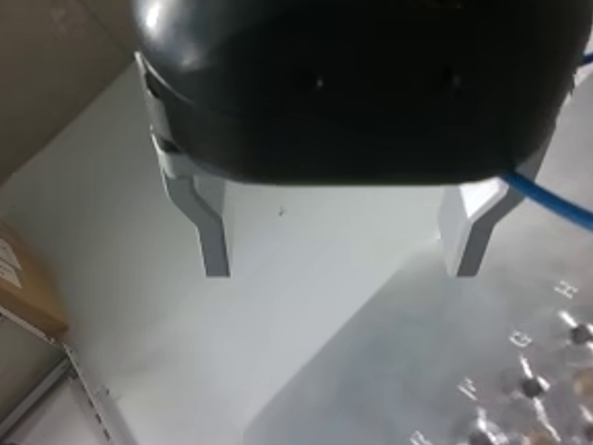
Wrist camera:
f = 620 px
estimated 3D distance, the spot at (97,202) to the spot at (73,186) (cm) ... 18
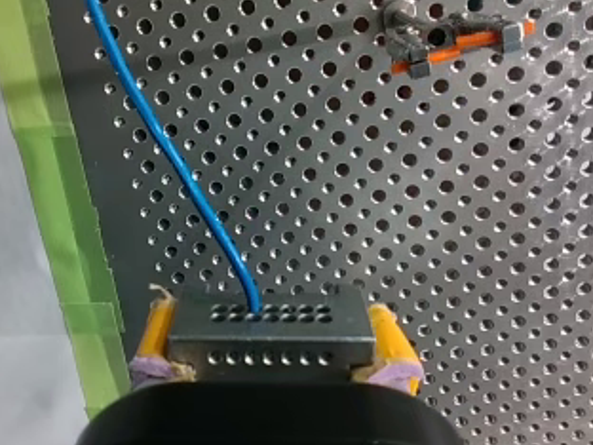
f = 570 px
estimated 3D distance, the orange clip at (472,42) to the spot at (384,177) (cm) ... 18
